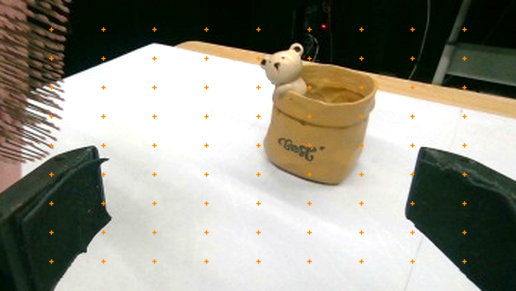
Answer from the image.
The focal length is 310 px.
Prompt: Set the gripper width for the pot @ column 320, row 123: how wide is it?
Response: Roughly 3.0 inches.

